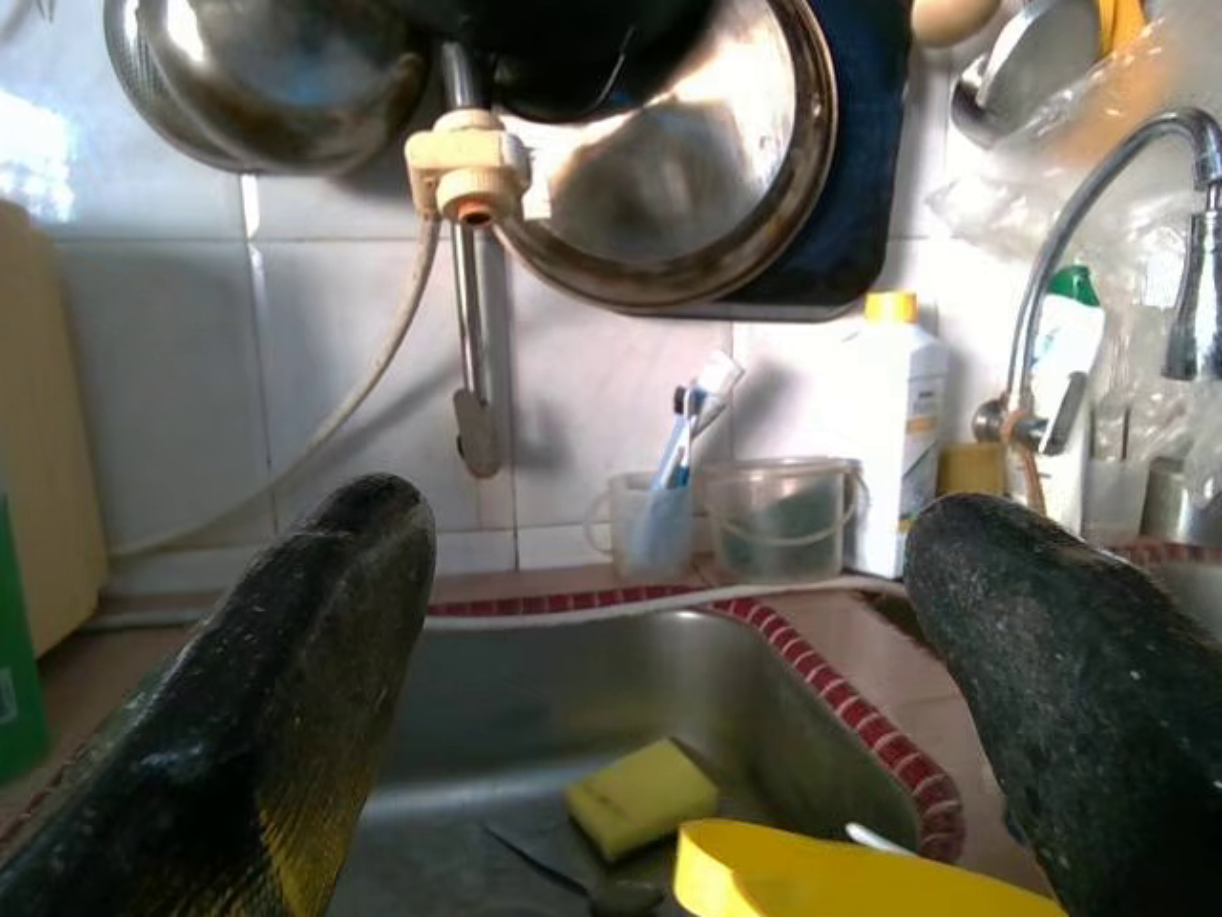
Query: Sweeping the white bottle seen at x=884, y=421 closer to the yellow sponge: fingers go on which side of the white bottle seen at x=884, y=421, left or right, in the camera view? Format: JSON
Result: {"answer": "right"}
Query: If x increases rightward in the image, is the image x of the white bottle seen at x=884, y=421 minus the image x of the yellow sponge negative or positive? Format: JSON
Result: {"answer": "positive"}
